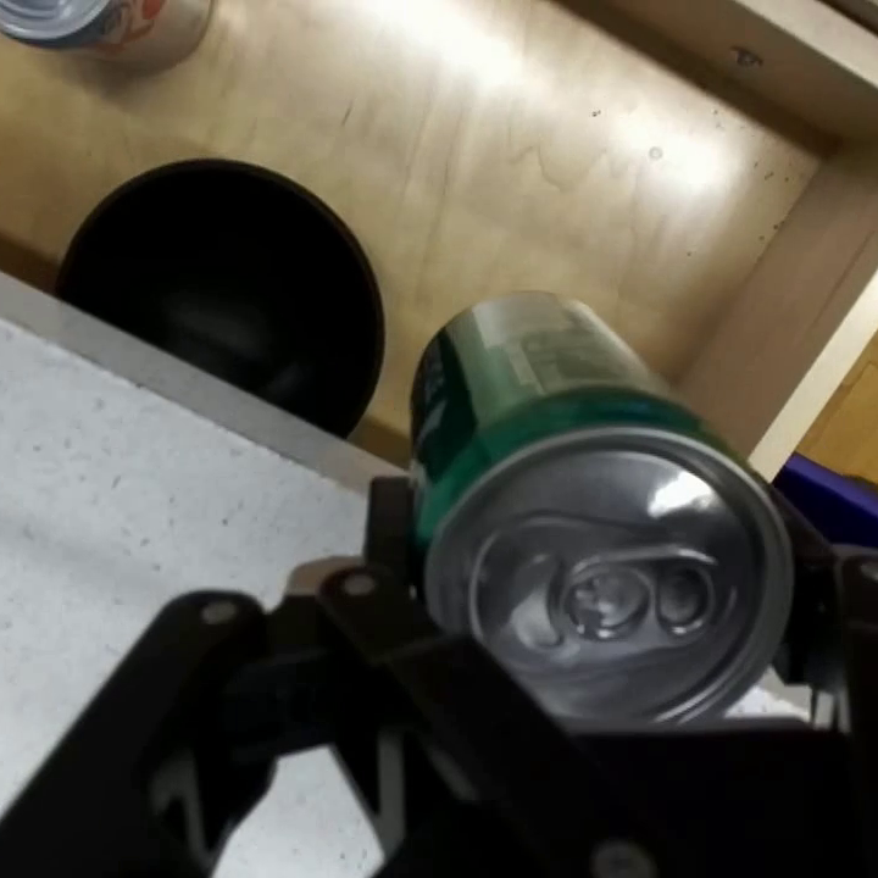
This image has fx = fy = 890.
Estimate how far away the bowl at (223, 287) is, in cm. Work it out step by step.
Physical span ~ 11.3 cm
Edge pixels: (101, 202), (384, 344)
Span in the image = sqrt((384 - 101)**2 + (344 - 202)**2) = 317 px
Depth = focal length * physical span / span in the image = 890 * 11.3 / 317 = 31.7 cm
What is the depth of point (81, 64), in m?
0.356
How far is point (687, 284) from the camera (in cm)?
37.5
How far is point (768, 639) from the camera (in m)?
0.137
